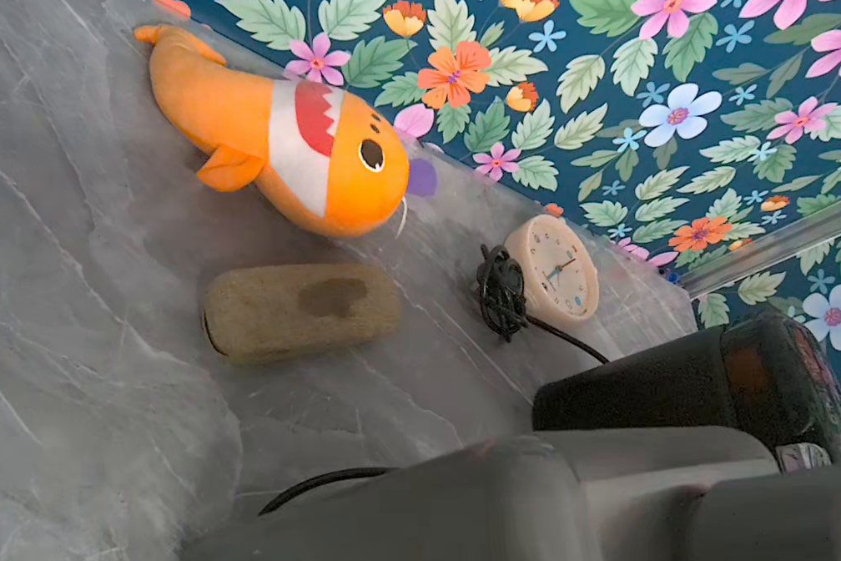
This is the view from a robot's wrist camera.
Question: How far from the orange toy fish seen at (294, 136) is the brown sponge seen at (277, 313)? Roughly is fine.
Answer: approx 0.12 m

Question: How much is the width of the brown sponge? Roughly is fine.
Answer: 0.06 m, roughly.

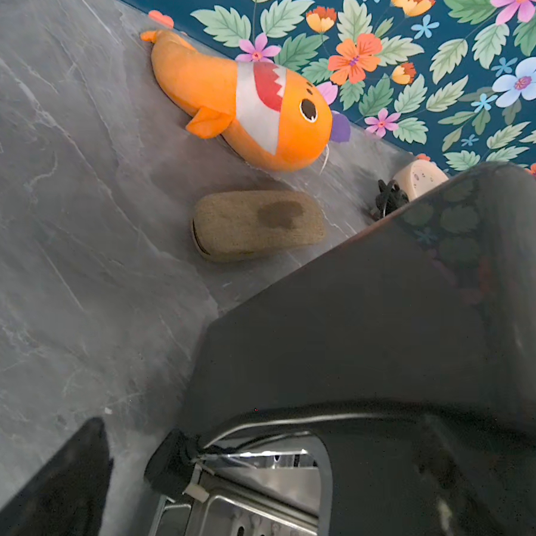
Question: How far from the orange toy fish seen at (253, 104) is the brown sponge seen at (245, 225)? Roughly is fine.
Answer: approx 0.11 m

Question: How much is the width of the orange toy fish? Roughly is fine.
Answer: 0.08 m, roughly.

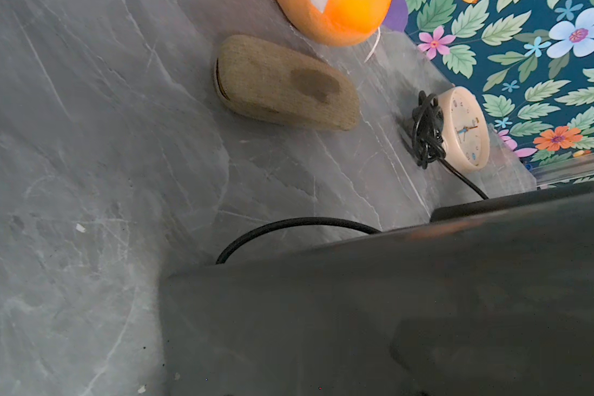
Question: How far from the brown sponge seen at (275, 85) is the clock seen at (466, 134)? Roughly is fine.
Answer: approx 0.36 m

